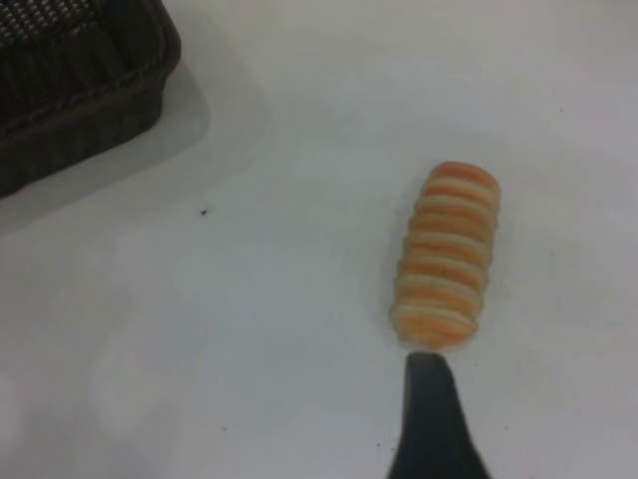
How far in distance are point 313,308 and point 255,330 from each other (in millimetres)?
46

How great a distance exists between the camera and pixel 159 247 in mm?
487

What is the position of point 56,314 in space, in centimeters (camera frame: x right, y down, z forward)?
(-19.6, 5.4, 46.6)

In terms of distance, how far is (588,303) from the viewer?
0.448 m

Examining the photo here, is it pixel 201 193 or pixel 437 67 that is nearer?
pixel 201 193

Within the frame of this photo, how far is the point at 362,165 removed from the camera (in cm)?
51.2

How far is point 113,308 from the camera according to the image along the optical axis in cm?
46.6

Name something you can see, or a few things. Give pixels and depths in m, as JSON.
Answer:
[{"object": "bread", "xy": [447, 254], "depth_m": 0.428}]

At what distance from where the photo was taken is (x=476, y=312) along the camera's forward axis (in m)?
0.418

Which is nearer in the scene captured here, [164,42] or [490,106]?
[164,42]

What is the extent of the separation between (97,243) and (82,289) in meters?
0.040

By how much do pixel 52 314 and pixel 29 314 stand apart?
18 millimetres

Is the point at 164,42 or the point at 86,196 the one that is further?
the point at 86,196

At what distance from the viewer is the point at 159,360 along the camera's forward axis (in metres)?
0.446

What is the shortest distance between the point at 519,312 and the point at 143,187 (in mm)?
318

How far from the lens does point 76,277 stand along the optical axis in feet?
1.573

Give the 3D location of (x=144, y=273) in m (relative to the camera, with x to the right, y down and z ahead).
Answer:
(-0.133, 0.023, 0.478)

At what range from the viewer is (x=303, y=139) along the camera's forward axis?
0.527 m
